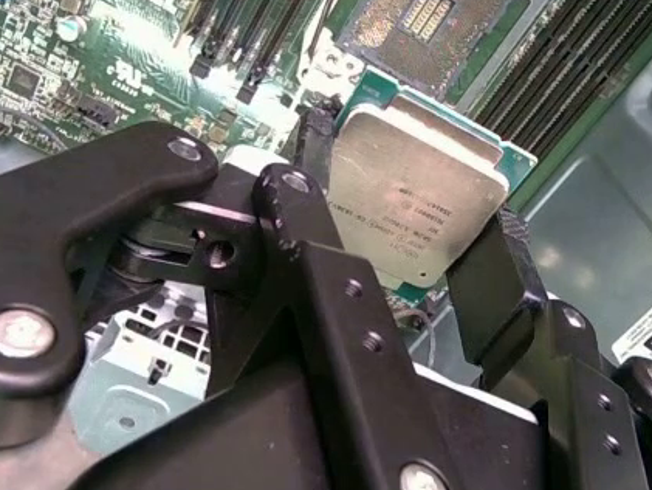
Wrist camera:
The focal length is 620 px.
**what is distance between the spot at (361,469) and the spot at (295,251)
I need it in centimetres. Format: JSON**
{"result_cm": 3.8}

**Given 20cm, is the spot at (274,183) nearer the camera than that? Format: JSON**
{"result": true}

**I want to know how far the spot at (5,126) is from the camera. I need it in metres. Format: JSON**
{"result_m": 0.277}

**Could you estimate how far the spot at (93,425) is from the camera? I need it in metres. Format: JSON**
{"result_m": 0.261}

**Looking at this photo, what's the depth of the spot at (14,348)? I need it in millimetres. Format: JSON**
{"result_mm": 62}

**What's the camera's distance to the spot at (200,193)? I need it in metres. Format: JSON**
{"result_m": 0.108}

